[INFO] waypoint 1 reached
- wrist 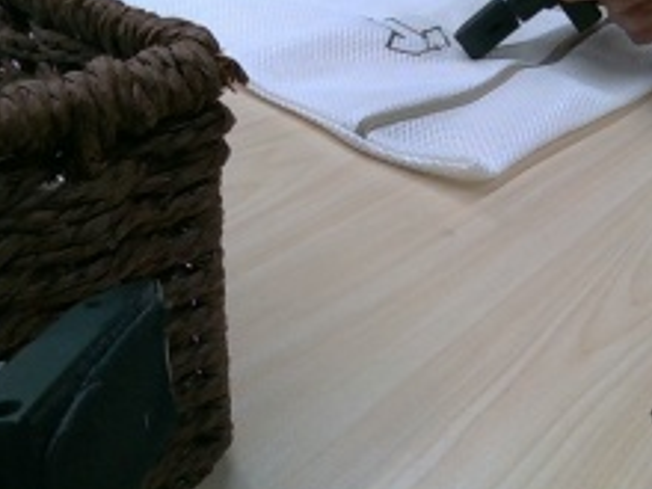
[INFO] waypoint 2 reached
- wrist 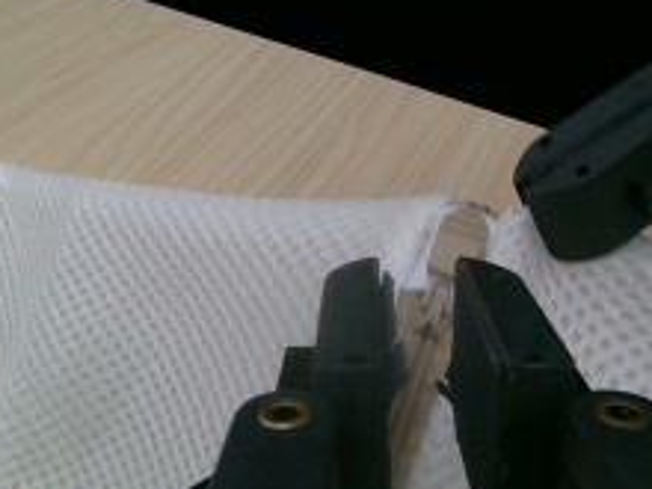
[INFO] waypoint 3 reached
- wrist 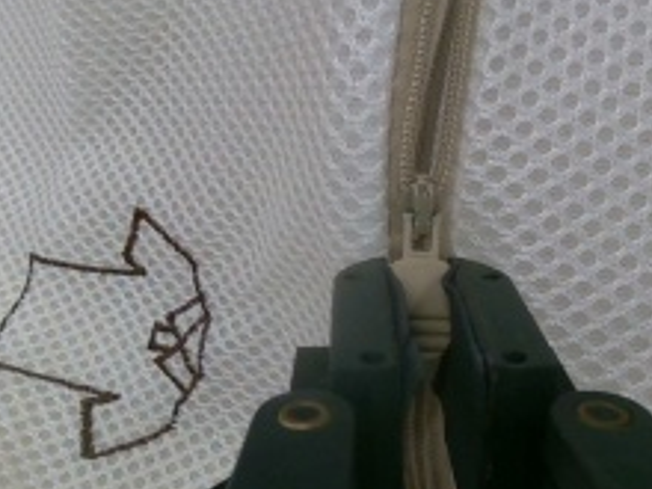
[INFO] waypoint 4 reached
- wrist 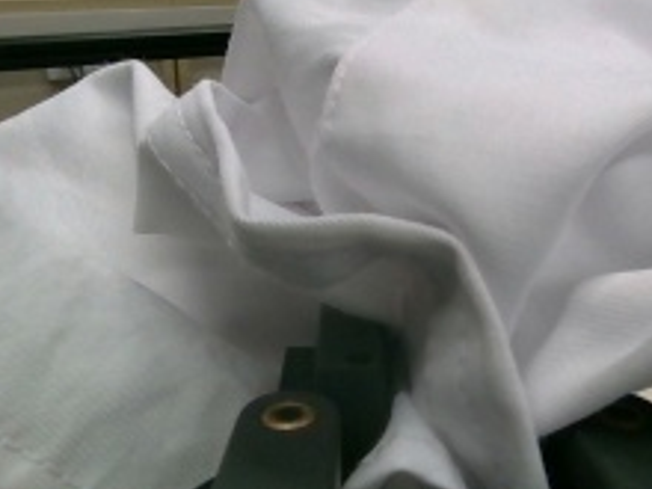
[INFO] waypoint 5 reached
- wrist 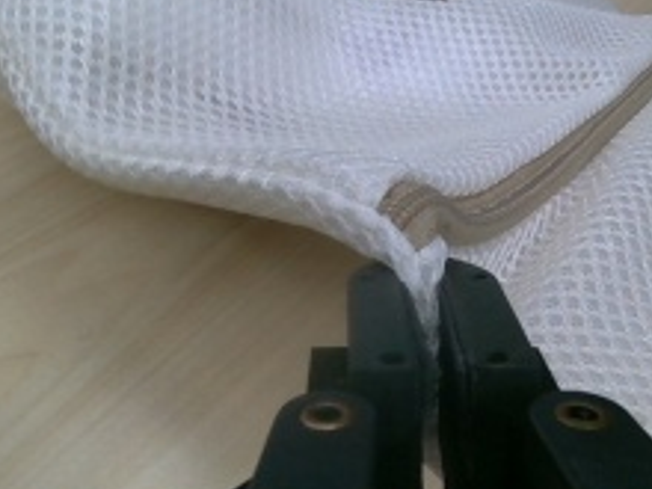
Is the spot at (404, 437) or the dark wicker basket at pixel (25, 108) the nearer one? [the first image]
the dark wicker basket at pixel (25, 108)
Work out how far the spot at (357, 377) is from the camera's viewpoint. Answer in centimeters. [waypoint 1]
around 21.8 centimeters
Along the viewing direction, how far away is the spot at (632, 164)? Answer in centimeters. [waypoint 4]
around 7.3 centimeters
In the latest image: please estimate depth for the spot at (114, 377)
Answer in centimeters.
around 19.1 centimeters
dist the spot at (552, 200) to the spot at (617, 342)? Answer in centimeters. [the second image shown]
around 3.3 centimeters
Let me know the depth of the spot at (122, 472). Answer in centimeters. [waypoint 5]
around 17.7 centimeters
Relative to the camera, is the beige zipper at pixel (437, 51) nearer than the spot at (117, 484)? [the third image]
yep
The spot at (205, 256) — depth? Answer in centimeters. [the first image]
around 14.4 centimeters
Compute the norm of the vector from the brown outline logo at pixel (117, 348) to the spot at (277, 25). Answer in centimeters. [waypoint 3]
around 9.2 centimeters
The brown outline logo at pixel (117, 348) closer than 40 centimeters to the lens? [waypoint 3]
yep
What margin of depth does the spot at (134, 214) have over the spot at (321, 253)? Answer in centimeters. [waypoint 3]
around 4.8 centimeters
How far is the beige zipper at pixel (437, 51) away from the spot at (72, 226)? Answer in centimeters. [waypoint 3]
around 12.0 centimeters
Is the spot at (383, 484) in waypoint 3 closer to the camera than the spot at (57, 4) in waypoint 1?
yep
